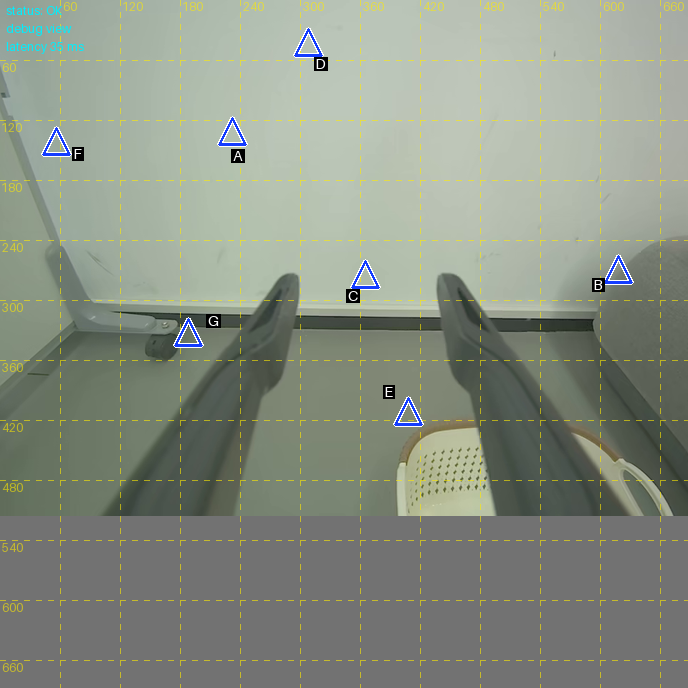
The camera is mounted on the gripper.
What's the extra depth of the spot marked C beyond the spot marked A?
12.1 centimetres.

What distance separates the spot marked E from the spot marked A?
59.5 centimetres.

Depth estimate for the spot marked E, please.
61.9 centimetres.

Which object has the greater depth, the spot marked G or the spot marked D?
The spot marked G.

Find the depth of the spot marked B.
71.1 centimetres.

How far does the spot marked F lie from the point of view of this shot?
63.3 centimetres.

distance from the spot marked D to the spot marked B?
77.5 centimetres.

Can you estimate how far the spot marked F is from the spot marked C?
62.1 centimetres.

